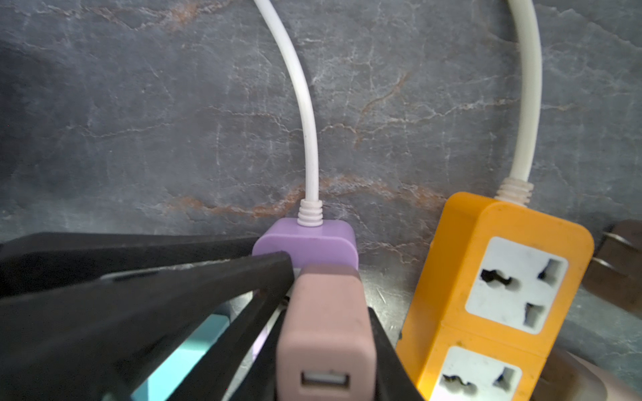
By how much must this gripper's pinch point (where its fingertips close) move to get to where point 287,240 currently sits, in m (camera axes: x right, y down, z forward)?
(-0.015, -0.030, 0.008)

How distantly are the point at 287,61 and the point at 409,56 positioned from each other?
0.214 feet

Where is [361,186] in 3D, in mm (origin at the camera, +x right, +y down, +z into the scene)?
(21, -3, 128)

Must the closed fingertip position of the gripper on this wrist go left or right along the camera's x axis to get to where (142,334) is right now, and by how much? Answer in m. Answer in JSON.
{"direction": "left", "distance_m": 0.045}

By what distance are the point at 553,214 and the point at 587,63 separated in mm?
74

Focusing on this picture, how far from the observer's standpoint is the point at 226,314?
14.1cm

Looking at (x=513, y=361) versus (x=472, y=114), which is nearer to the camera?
(x=513, y=361)

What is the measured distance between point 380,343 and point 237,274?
2.06 inches

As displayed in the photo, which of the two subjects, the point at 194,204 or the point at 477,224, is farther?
the point at 194,204

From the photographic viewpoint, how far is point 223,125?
0.426 feet

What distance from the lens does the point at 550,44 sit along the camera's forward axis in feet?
0.375

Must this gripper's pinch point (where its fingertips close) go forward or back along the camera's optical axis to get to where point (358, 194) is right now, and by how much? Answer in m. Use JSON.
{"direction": "forward", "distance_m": 0.034}

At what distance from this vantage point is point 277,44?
12.1 centimetres

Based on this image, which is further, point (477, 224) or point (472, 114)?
point (472, 114)

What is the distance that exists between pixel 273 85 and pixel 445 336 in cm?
14.5

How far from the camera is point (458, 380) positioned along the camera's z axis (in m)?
0.105

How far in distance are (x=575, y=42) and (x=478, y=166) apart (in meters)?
0.073

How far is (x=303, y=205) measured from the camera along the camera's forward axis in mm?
120

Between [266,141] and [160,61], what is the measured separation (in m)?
0.075

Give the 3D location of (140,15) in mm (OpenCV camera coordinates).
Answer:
(-103, -94, 127)

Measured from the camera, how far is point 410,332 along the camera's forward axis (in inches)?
4.87

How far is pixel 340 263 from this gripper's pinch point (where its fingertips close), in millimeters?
24

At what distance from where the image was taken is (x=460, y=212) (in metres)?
0.108

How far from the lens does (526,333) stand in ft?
0.323

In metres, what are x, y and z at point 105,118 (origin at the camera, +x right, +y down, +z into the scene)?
(-0.130, -0.041, 0.134)
